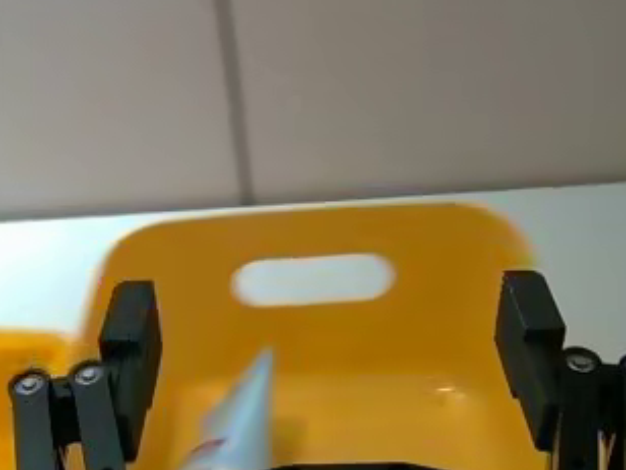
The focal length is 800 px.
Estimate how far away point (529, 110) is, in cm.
54.8
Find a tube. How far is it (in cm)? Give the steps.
Position in the image: (234, 426)
Edges: (212, 413), (269, 442)
Apparent span = sqrt((269 - 212)^2 + (442 - 413)^2) = 64 px
True span: about 3.2 cm
Depth = focal length * true span / apparent span = 800 * 3.2 / 64 = 40.0 cm
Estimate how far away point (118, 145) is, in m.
0.56
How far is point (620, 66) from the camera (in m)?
0.52
